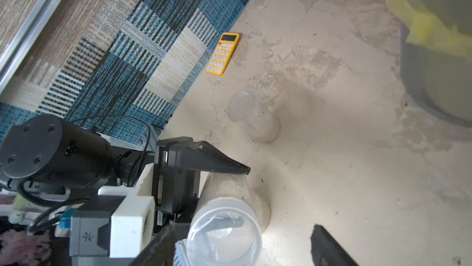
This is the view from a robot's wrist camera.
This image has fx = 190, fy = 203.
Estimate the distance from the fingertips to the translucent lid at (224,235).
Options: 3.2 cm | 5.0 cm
5.0 cm
